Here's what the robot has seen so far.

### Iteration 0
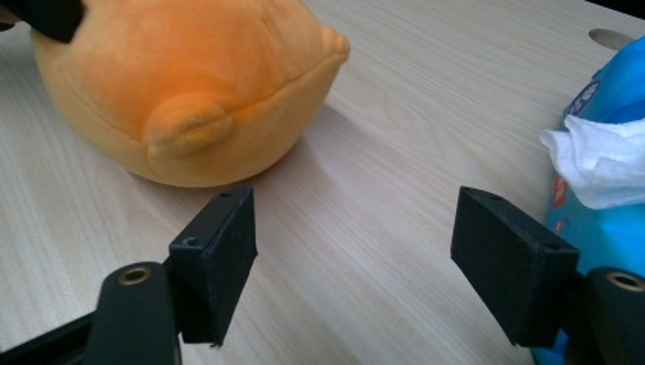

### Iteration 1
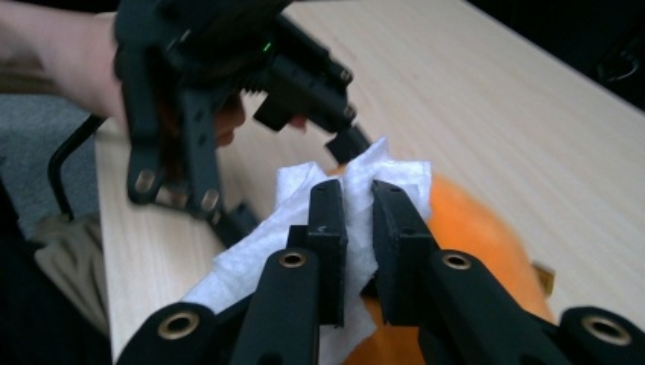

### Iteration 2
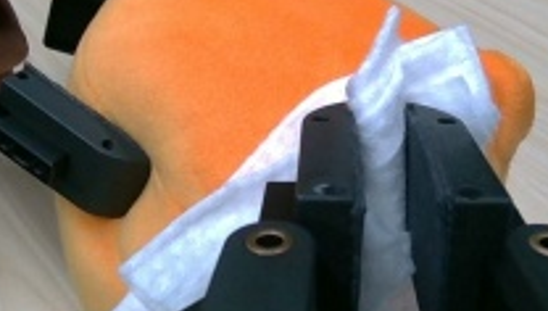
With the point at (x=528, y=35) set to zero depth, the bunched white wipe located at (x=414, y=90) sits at -21.3 centimetres.
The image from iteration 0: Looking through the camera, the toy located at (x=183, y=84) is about 12.5 centimetres away.
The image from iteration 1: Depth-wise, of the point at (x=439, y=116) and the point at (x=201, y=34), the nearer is the point at (x=201, y=34).
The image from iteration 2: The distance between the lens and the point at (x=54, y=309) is 22.4 centimetres.
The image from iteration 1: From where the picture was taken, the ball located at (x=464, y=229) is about 10.2 centimetres away.
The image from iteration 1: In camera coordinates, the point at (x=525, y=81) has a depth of 43.1 centimetres.
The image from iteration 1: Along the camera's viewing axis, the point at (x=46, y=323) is 25.5 centimetres out.
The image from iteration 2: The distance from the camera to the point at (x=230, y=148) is 11.8 centimetres.
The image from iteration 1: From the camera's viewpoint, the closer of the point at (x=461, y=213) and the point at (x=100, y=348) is the point at (x=461, y=213).
